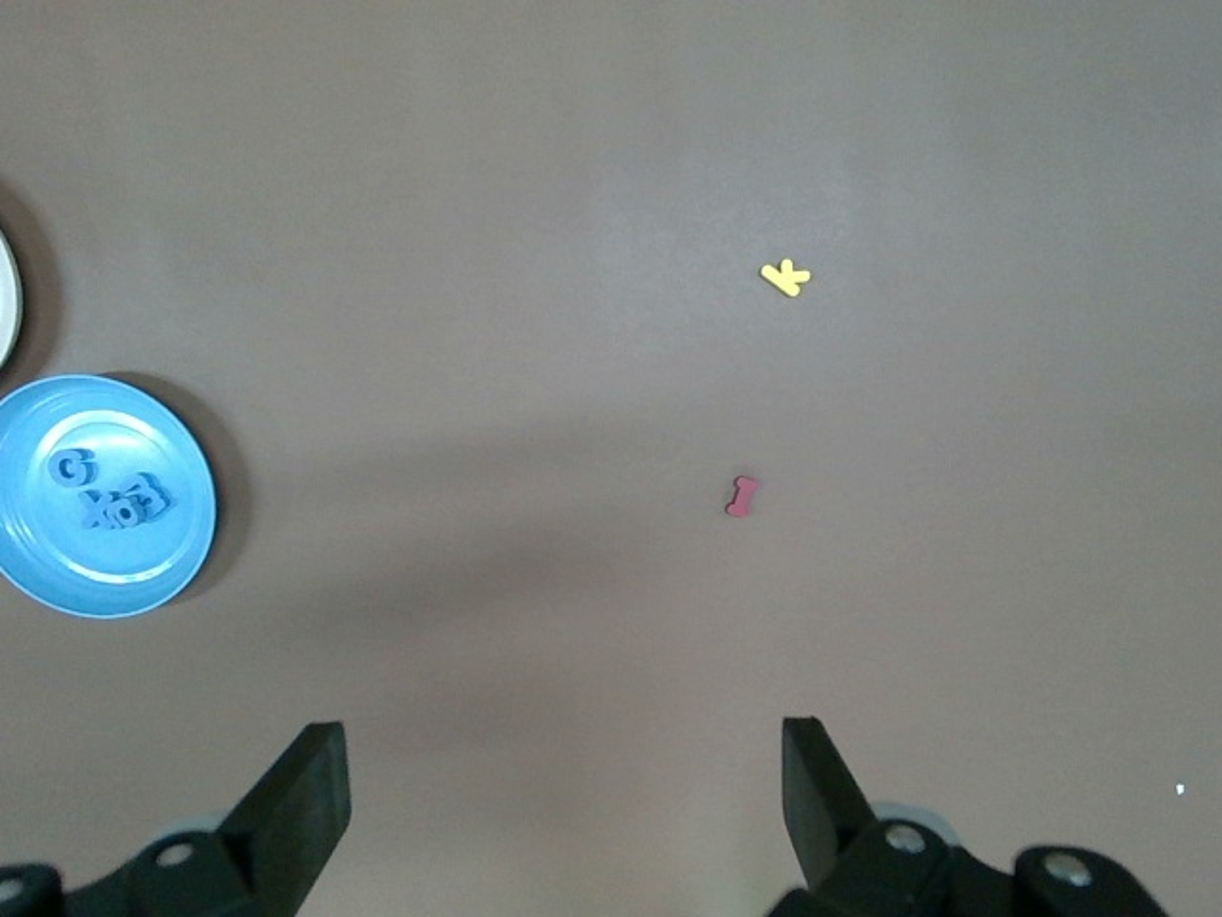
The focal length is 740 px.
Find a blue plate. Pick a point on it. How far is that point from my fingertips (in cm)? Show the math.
Where the fingertips would meet: at (566, 730), depth ≈ 16.4 cm
Blue plate: at (107, 495), depth ≈ 59.3 cm
Forward = object depth − fingertip depth = 59.3 − 16.4 = 42.9 cm
Right of the fingertips ≈ -40.0 cm
Down from the fingertips ≈ -3.2 cm
Distance = √(forward² + right² + down²) = √(42.9² + (-40.0)² + (-3.2)²) = 58.7 cm
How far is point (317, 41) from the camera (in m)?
0.547
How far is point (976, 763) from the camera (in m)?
0.638
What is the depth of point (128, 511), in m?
0.593
